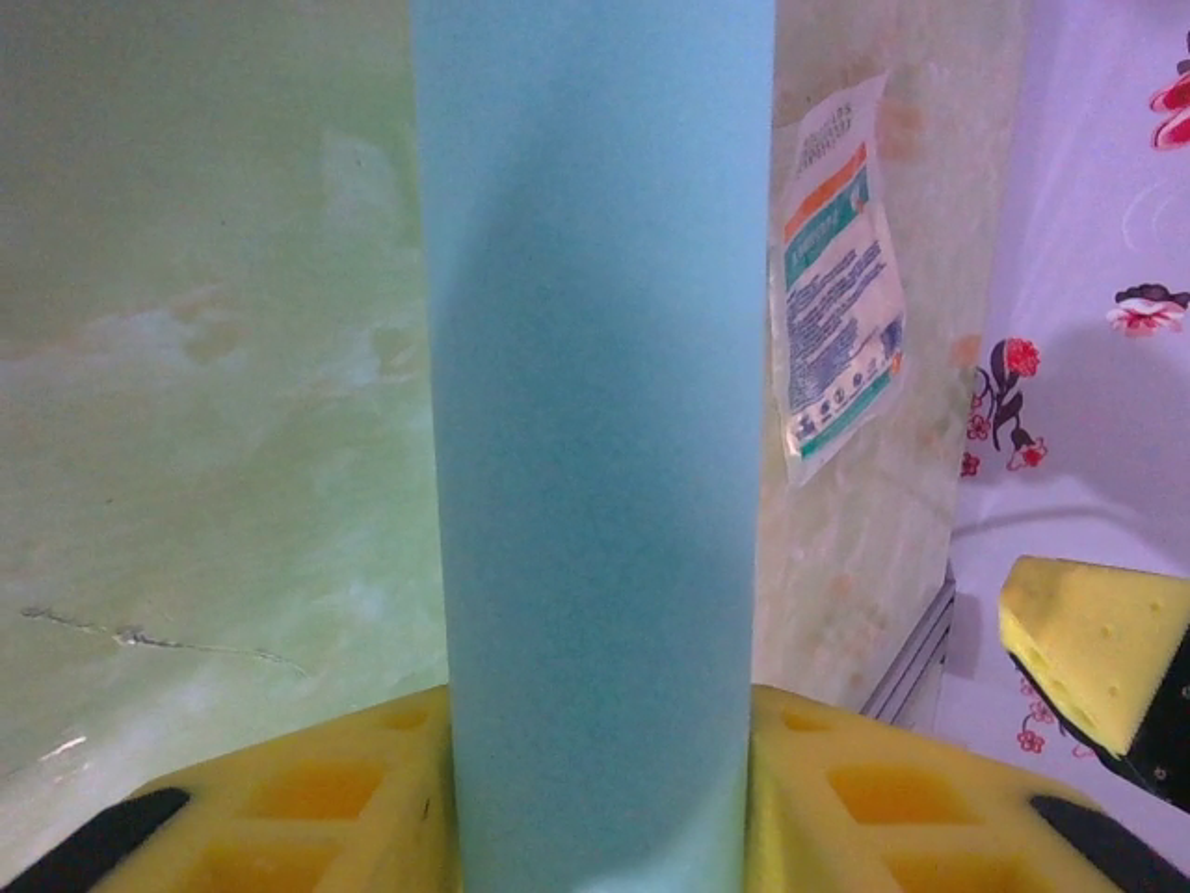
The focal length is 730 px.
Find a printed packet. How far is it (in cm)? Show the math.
Location: (837, 298)
Edge pixels: (825, 100), (844, 442)
Apparent span = √((844 − 825)² + (442 − 100)²) = 343 px
Real span ≈ 11.9 cm
Depth = focal length × real span ÷ apparent span = 730 × 11.9 ÷ 343 = 25.3 cm
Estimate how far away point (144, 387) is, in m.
0.090
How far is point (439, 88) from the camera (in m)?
0.053
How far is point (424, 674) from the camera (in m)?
0.137
